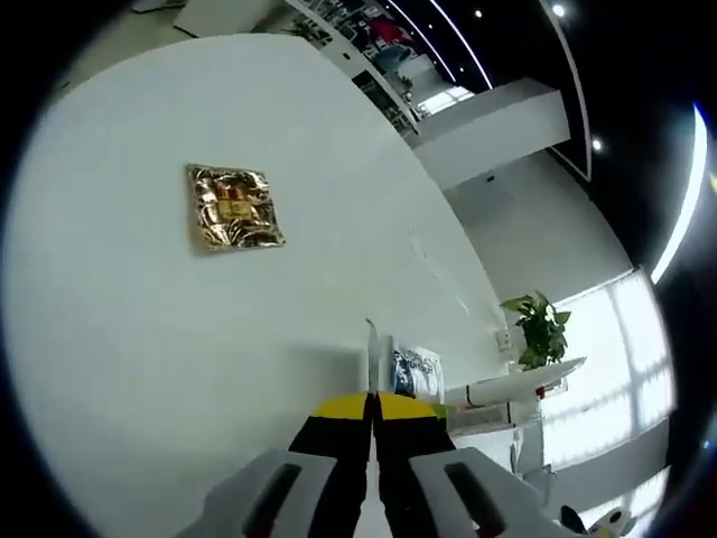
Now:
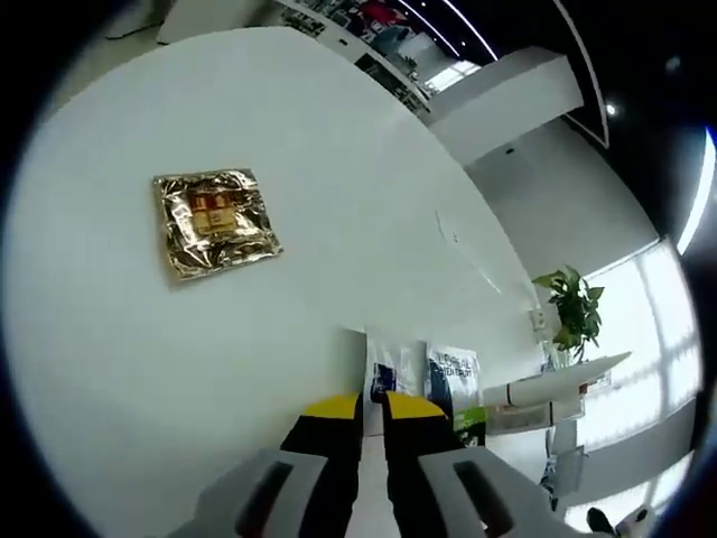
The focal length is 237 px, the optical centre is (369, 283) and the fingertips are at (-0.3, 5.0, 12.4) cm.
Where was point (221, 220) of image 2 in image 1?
[241, 210]
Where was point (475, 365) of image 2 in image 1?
[437, 366]
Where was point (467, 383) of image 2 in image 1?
[429, 381]
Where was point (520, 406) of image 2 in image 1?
[479, 405]
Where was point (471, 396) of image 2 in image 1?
[432, 394]
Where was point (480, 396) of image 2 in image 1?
[441, 394]
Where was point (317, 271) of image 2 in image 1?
[310, 264]
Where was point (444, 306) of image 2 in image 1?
[411, 311]
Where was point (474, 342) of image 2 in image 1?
[441, 348]
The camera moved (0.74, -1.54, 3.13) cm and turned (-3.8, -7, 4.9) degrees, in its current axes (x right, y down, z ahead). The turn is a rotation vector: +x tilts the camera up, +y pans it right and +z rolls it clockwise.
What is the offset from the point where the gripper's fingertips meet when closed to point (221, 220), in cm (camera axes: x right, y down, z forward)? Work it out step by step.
In image 1: (241, 210)
Lens distortion: noticeable, but triangulation still works here
Without the rotation = (241, 210) rotated by (3.8, 7, -4.9) degrees = (268, 207)
Disparity in x = 268 - 221 = 47 px
Pixels from centre = 268 - 369 = -101 px
Depth = (focal length * move right - pixels from centre * move ahead) / disparity = (237 * 0.74 - (-101) * 3.13) / 47 = (175.38 - (-316.13)) / 47 = 491.51 / 47 = 10.5 cm
Right of the camera ≈ -7.8 cm
Down from the camera ≈ -3.3 cm
From the fingertips = (right, down, depth) - fingertips = (-7.8, -3.3, 10.5) - (-0.3, 5.0, 12.4) = (-7.5, -8.3, -1.9) cm
Between the fingers? no
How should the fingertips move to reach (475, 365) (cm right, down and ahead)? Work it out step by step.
In image 1: (437, 366)
Lens distortion: too large to triangulate
Estimated depth ≈ 23.6 cm
Right of the camera ≈ 12.0 cm
Down from the camera ≈ 9.2 cm
From the fingertips = (right, down, depth) - fingertips = (12.0, 9.2, 23.6) - (-0.3, 5.0, 12.4) = (12.3, 4.2, 11.2) cm
Between the fingers? no
